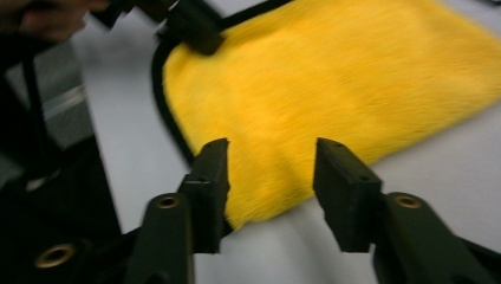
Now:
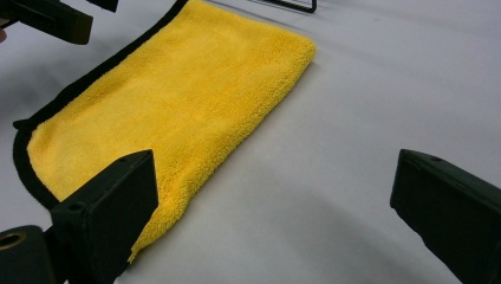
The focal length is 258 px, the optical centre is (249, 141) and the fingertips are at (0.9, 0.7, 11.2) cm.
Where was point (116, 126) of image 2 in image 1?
[254, 78]
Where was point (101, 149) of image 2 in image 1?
[234, 98]
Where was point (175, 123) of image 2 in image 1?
[321, 102]
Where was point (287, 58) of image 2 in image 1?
[483, 77]
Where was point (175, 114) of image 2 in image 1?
[323, 91]
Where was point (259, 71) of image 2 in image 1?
[440, 81]
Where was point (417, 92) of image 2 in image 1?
out of view
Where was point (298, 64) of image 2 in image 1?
[495, 91]
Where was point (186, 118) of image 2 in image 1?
[334, 101]
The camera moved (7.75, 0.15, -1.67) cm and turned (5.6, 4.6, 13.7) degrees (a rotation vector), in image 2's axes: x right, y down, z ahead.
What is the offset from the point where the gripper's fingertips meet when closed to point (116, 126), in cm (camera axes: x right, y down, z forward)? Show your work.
Same point in image 1: (254, 78)
Lens distortion: small
Without the rotation = (254, 78) rotated by (-5.6, -4.6, -13.7) degrees = (222, 107)
Disparity in x = 222 - 116 = 106 px
Pixels from centre = 222 - 249 = -27 px
Depth = (focal length * move right - pixels from centre * move ahead) / disparity = (258 * 7.75 - (-27) * (-1.67)) / 106 = (1999.5 - 45.09) / 106 = 1954.41 / 106 = 18.4 cm
Right of the camera = (x - centre x) * depth / focal length = (116 - 249) * 18.4 / 258 = -9.5 cm
Down from the camera = (y - centre y) * depth / focal length = (126 - 141) * 18.4 / 258 = -1.1 cm
Offset = (right, down, depth) - fingertips = (-9.5, -1.1, 18.4) - (0.9, 0.7, 11.2) = (-10.4, -1.8, 7.2) cm
Would the fingertips close on that exact spot? no
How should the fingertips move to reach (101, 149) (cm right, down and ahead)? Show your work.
Same point in image 1: (234, 98)
Lens distortion: small
Without the rotation = (234, 98) rotated by (-5.6, -4.6, -13.7) degrees = (207, 130)
Disparity in x = 207 - 101 = 106 px
Pixels from centre = 207 - 249 = -42 px
Depth = (focal length * move right - pixels from centre * move ahead) / disparity = (258 * 7.75 - (-42) * (-1.67)) / 106 = (1999.5 - 70.14) / 106 = 1929.36 / 106 = 18.2 cm
Right of the camera ~ -10.6 cm
Down from the camera ~ 0.6 cm
Offset = (right, down, depth) - fingertips = (-10.6, 0.6, 18.2) - (0.9, 0.7, 11.2) = (-11.5, -0.1, 7.0) cm
Would the fingertips close on that exact spot? no
